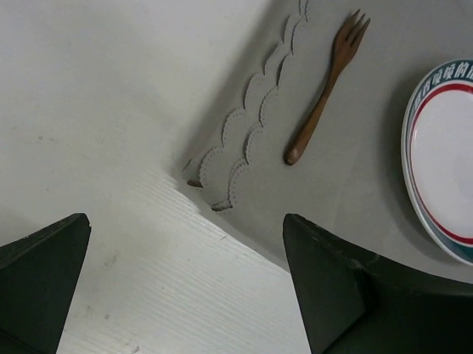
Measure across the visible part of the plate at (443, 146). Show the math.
Actual size ≈ 16.1 cm
Edges: (436, 67), (436, 243)
Size in pixels = 243 − 67 = 176 px
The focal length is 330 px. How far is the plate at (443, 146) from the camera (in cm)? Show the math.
Distance = focal length × actual size / size in pixels = 330 × 16.1 / 176 = 30.2 cm
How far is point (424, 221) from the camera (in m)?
0.284
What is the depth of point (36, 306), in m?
0.103
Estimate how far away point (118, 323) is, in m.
0.225
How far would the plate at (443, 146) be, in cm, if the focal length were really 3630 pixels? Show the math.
Distance = focal length × actual size / size in pixels = 3630 × 16.1 / 176 = 332.1 cm
